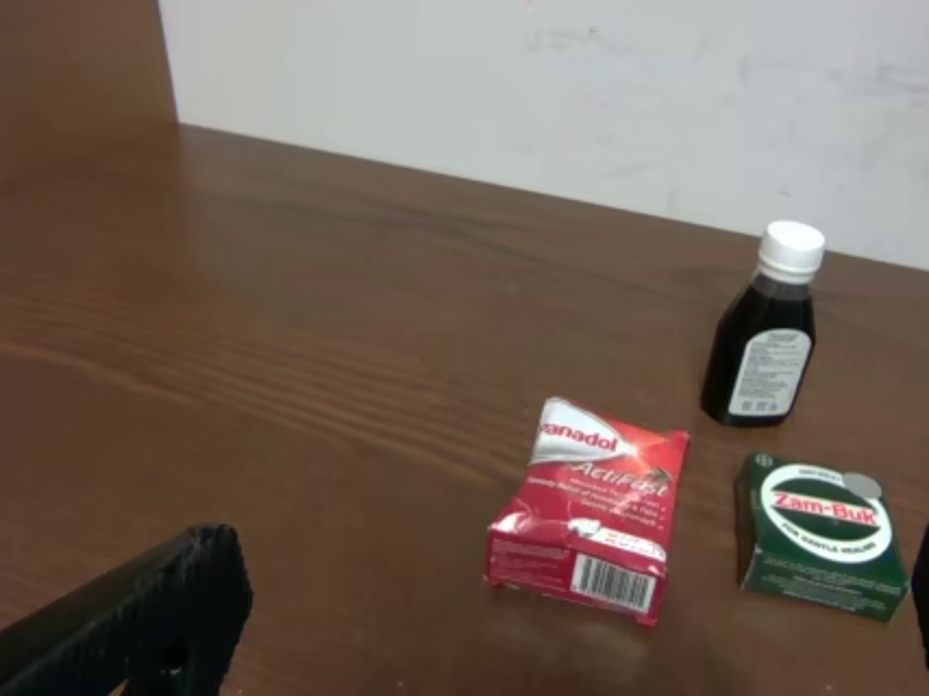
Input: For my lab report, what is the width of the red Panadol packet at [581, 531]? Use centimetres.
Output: About 6.1 cm.
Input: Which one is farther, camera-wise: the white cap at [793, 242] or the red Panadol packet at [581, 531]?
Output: The white cap.
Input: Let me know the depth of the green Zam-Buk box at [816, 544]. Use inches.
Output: About 11.3 in.
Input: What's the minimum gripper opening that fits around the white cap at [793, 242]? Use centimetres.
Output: About 2.9 cm.
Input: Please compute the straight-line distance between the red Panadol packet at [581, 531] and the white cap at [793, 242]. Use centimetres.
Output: About 16.8 cm.
